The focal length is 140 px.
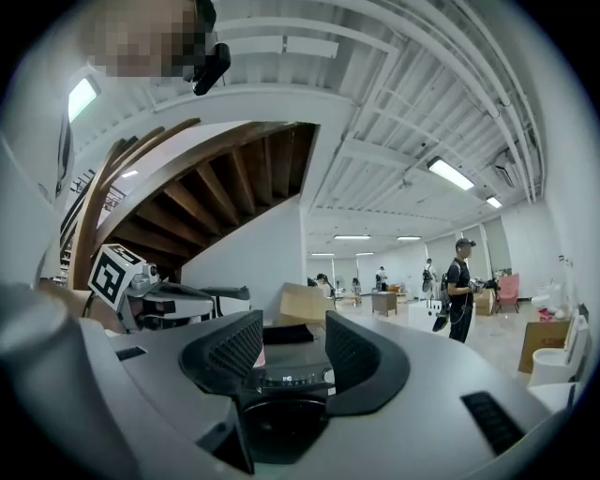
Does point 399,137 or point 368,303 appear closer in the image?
point 399,137

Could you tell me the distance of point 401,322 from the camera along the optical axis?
2959 mm

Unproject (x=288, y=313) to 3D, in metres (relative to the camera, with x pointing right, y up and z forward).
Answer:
(-0.099, -0.683, 1.222)

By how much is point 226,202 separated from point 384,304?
16.127ft

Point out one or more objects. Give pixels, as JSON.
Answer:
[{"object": "strip", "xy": [291, 378]}]

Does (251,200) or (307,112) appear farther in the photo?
(251,200)

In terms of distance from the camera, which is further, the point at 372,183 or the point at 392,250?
the point at 392,250

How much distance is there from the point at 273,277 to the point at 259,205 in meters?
1.046

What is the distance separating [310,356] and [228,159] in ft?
4.445

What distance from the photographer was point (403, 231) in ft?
13.455

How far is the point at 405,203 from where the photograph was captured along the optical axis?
8.589ft

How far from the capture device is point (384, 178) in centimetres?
190.0

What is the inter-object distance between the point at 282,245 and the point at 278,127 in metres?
1.460

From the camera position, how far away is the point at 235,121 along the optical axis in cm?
83.6

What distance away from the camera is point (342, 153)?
4.029ft

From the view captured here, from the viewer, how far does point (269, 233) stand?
200.4 cm

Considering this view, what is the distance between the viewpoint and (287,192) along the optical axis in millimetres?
1936

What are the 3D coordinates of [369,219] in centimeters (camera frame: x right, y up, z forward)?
(174.6, 49.5, 326.0)
